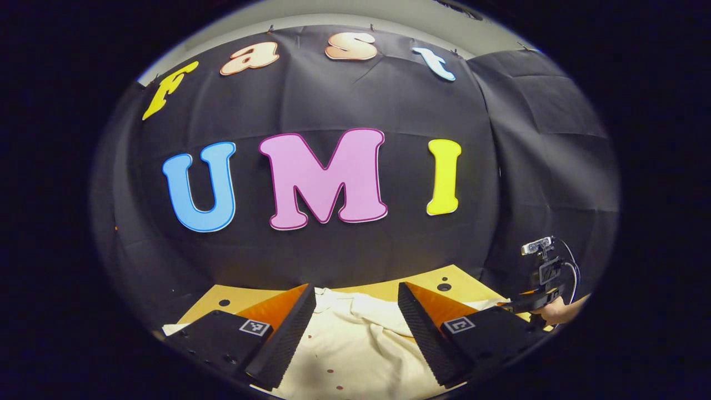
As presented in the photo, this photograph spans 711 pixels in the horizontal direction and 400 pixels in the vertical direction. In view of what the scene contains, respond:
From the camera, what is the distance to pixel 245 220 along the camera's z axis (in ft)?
1.595

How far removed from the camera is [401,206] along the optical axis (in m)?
0.580

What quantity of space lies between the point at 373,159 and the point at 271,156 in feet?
0.996

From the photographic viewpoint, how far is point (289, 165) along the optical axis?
1.554ft

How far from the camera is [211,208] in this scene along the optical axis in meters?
0.441

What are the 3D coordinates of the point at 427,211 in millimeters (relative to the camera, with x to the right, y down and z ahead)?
(260, 28, 605)

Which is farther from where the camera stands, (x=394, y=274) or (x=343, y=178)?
(x=394, y=274)

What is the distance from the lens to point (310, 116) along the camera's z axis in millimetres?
456

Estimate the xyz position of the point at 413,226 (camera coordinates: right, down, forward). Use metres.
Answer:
(0.208, 0.088, 0.609)

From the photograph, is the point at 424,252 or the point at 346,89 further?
the point at 424,252

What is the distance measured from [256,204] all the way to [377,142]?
424 millimetres

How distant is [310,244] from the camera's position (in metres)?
0.554

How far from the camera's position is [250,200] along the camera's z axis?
47.4 centimetres

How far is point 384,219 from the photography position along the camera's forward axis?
579 millimetres

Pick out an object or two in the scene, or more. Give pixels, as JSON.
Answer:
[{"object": "cream shirt", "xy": [355, 347]}]

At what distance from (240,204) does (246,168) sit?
128 mm

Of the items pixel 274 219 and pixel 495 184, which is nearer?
pixel 274 219

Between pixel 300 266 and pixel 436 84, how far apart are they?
960mm
